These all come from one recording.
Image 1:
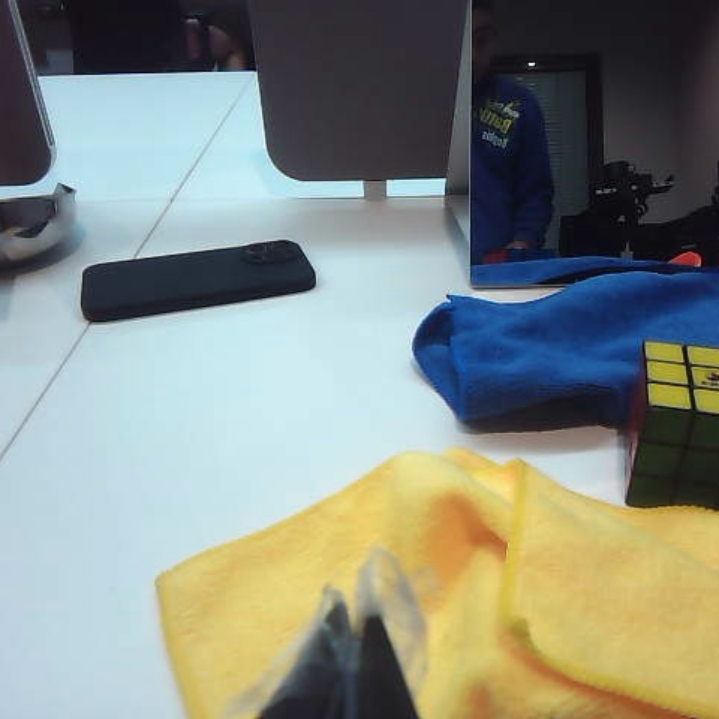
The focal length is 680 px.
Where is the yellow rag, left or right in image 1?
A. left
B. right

B

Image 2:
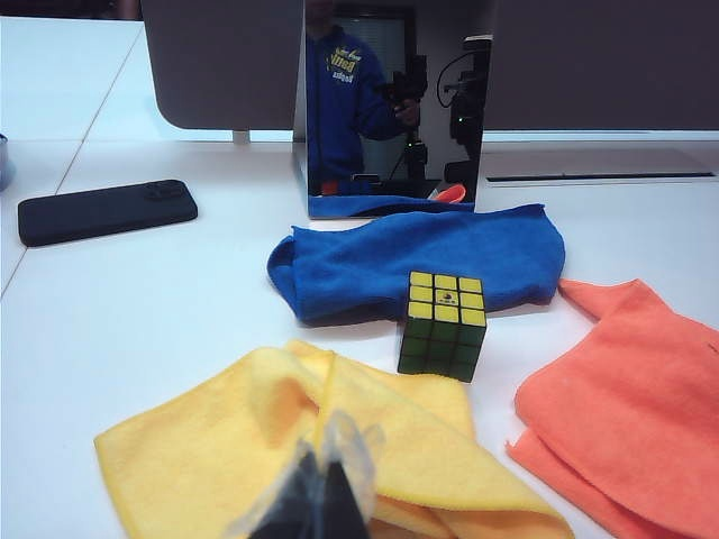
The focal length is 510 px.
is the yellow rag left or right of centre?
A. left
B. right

A

